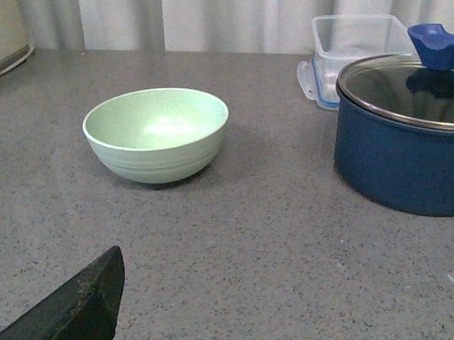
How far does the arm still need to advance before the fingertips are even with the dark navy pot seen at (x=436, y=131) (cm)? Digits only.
20.2
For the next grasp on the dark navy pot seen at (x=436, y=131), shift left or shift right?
right
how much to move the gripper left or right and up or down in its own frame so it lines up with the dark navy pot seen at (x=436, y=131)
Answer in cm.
right 12.1 and down 6.5
